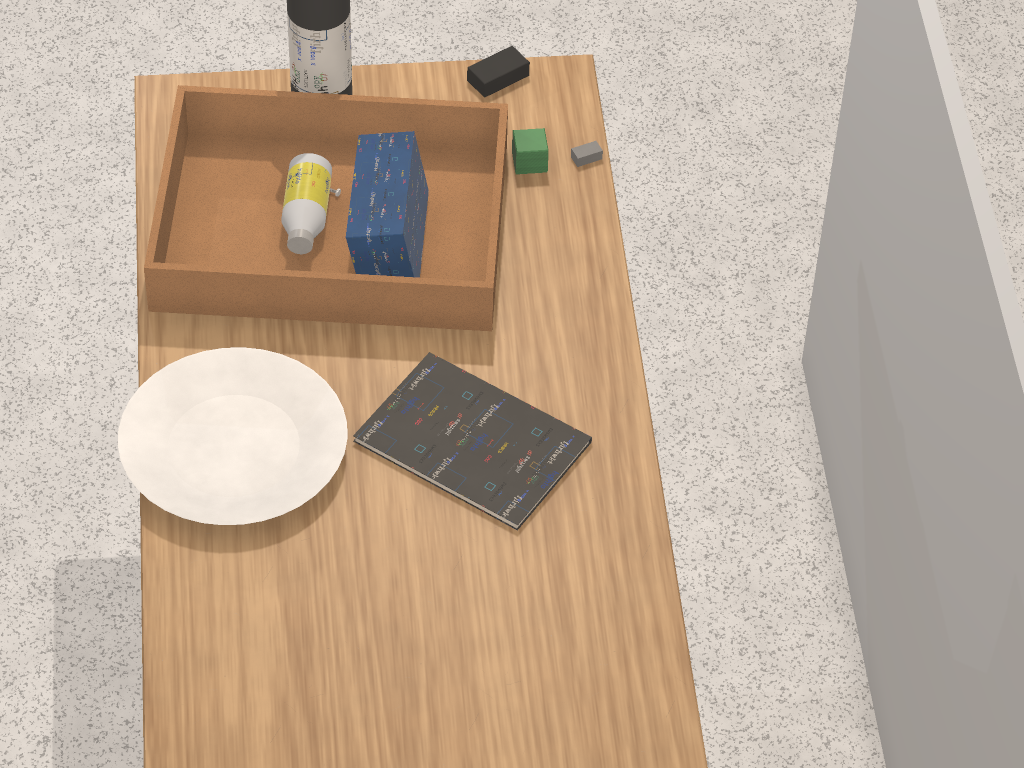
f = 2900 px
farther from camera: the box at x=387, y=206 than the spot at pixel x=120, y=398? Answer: no
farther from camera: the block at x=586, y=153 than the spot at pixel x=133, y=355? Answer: no
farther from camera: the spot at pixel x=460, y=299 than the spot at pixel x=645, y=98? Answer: no
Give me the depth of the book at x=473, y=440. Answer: 10.6 ft
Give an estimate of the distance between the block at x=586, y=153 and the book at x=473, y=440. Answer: 1.5 ft
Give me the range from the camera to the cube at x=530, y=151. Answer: 11.5 ft
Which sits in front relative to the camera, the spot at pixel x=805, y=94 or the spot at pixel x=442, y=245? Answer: the spot at pixel x=442, y=245
